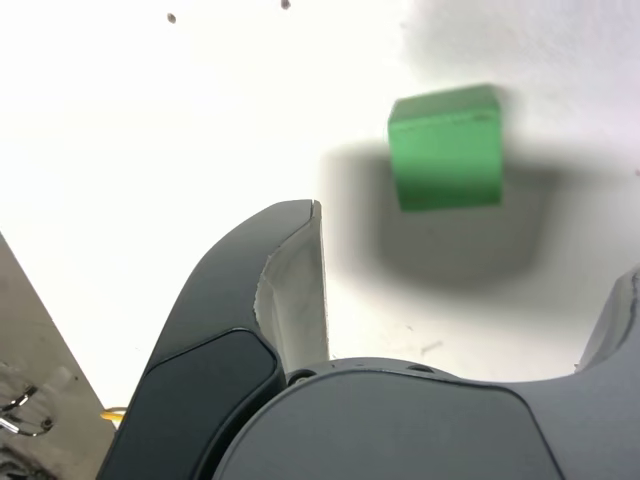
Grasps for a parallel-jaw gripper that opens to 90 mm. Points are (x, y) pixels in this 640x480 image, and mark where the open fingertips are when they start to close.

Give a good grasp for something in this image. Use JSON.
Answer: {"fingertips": [[374, 150], [522, 129]]}

